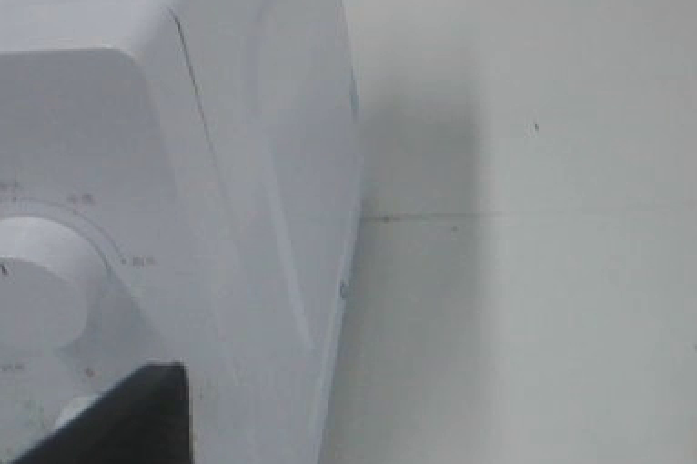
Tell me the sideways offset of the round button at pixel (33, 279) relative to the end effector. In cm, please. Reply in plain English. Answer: To line the gripper up with the round button at pixel (33, 279), it needs to move 11 centimetres to the left.
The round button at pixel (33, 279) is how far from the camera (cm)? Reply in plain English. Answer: The camera is separated from the round button at pixel (33, 279) by 26 centimetres.
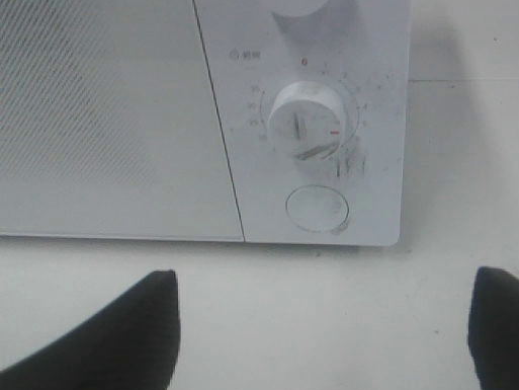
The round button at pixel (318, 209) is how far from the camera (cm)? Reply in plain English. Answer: The camera is separated from the round button at pixel (318, 209) by 29 centimetres.
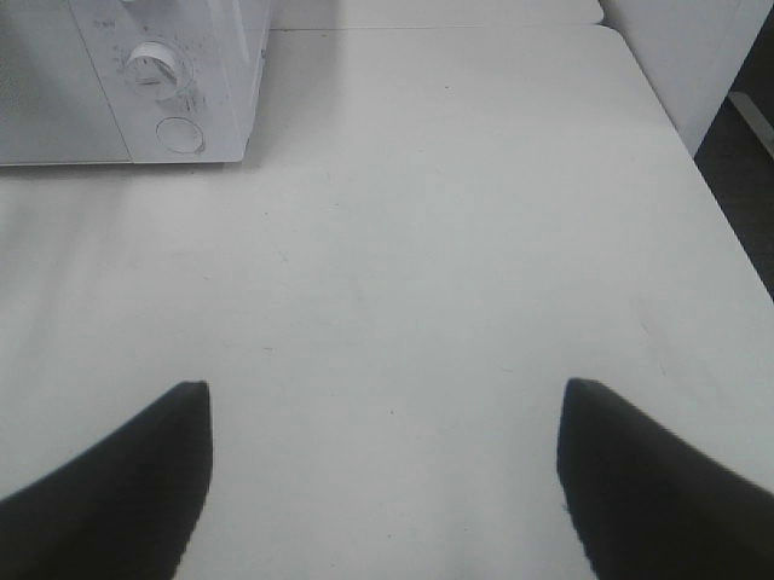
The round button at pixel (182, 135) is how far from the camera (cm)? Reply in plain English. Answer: The camera is separated from the round button at pixel (182, 135) by 49 centimetres.
